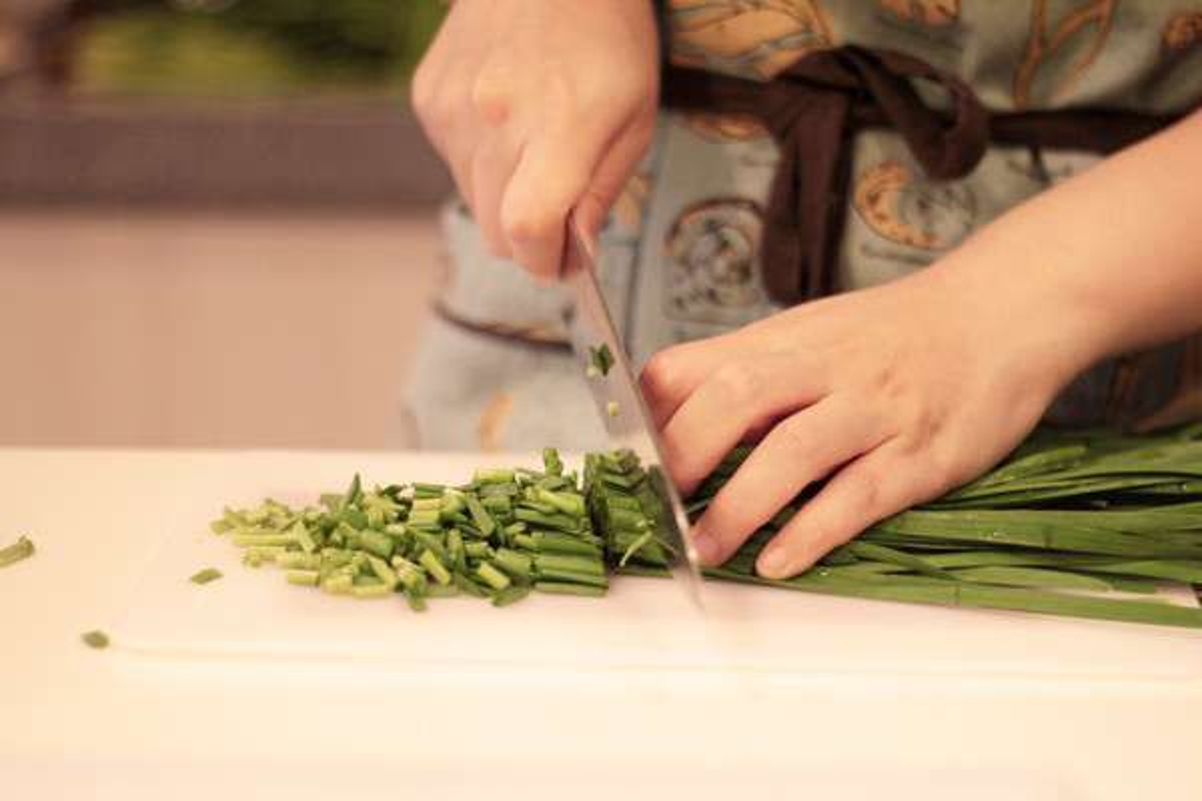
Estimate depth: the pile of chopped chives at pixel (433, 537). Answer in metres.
about 0.770 metres
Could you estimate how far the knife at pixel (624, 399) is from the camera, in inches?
about 30.7 inches
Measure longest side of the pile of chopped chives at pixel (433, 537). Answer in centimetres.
about 12.8 centimetres
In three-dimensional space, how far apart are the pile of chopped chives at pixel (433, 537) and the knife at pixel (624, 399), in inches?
about 3.1 inches
